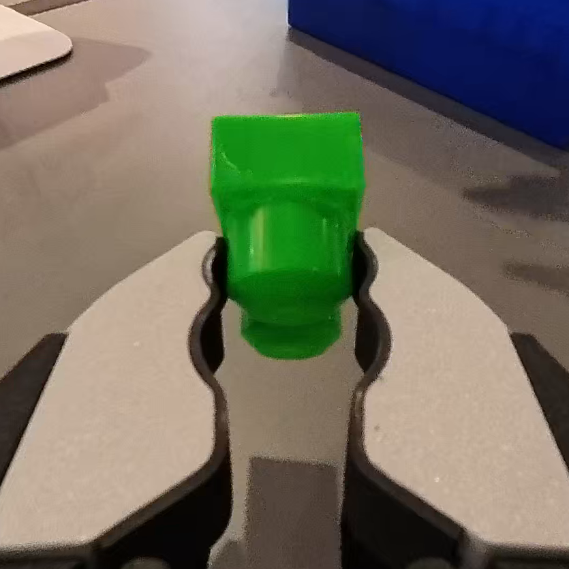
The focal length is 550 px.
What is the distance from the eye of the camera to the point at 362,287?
12.0 centimetres

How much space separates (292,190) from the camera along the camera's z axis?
0.359 ft

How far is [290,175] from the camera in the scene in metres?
0.109

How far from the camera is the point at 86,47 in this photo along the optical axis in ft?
1.370

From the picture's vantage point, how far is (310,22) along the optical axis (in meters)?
0.473

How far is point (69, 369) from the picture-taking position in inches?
3.41

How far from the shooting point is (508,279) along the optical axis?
292mm

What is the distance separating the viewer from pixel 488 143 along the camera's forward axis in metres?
0.391

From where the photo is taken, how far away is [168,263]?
0.112 metres
